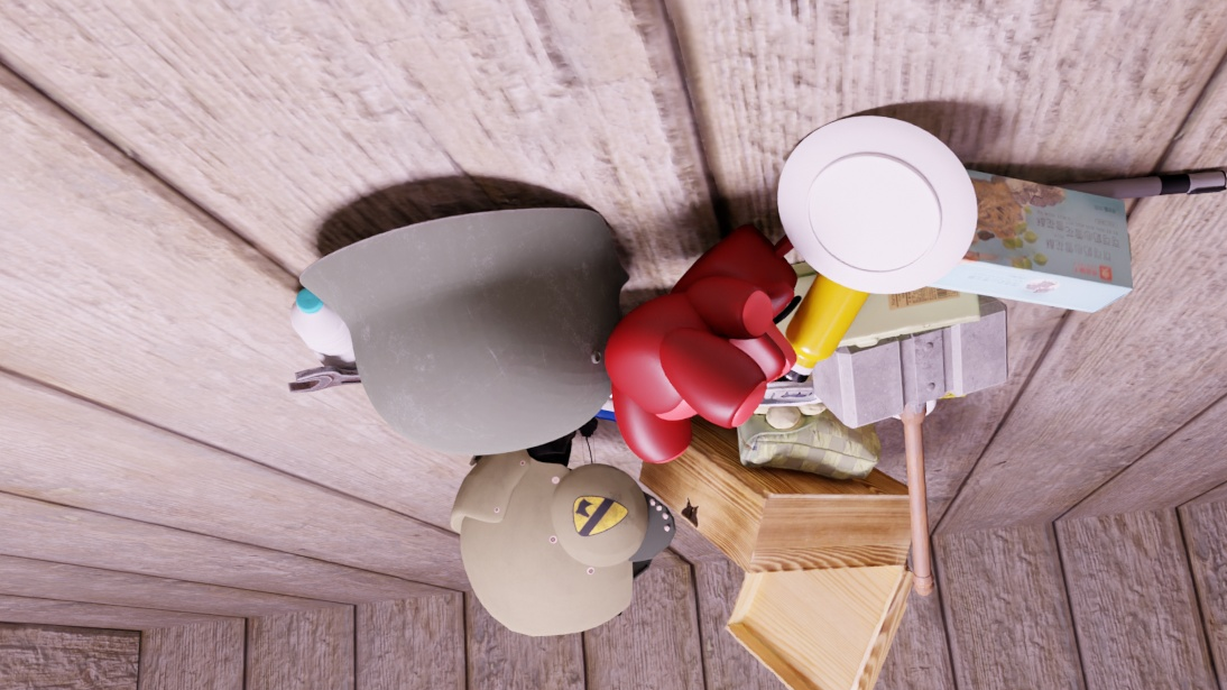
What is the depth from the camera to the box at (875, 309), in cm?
87.9
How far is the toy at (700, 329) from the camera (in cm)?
77.8
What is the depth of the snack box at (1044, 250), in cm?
75.7
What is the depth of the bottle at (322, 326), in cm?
85.5
